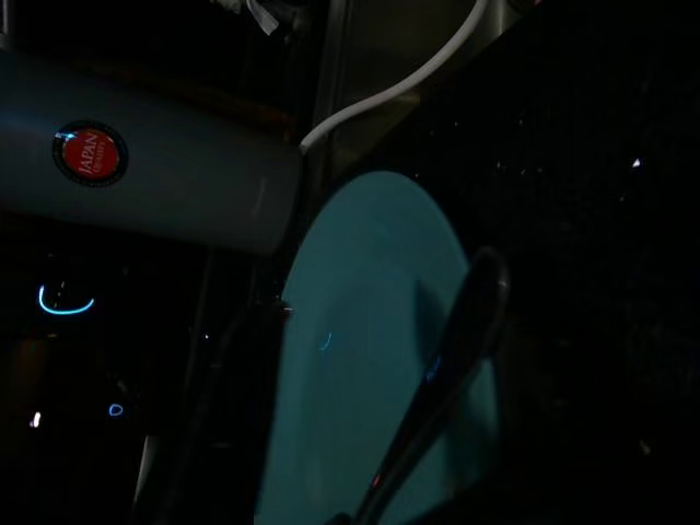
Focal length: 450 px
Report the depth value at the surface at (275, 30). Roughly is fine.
Approximately 51 centimetres
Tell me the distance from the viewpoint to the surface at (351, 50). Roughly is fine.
Approximately 48 centimetres
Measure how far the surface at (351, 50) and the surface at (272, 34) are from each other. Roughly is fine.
Approximately 11 centimetres
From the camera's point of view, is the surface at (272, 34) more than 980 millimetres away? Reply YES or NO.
NO
